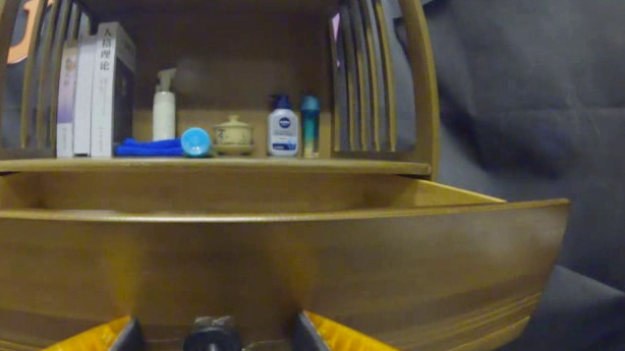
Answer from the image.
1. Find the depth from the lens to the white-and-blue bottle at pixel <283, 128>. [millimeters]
around 656mm
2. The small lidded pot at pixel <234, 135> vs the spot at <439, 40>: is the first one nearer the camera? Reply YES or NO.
YES
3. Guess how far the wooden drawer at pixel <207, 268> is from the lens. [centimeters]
around 12.3cm
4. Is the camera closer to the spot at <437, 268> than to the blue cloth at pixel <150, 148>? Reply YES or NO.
YES
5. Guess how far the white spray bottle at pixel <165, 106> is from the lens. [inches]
around 22.8in
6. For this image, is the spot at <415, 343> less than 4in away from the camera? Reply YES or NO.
NO
